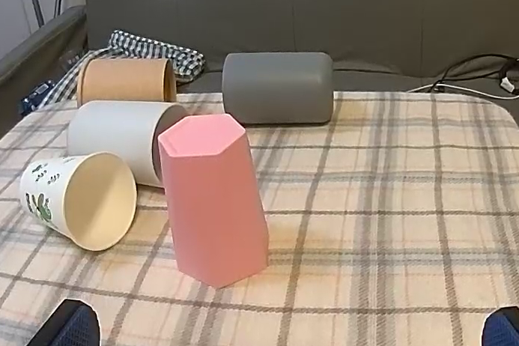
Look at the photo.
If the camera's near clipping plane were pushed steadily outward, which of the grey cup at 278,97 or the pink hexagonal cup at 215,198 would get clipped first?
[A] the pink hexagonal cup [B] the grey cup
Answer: A
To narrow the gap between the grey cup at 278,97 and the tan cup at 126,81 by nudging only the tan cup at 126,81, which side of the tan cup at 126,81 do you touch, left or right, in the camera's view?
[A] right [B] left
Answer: B
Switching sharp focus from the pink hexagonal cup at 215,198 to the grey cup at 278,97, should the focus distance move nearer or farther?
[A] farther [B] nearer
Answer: A
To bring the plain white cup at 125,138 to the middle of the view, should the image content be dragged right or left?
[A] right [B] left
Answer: A
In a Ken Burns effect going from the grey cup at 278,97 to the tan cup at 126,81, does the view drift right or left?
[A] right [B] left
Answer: B
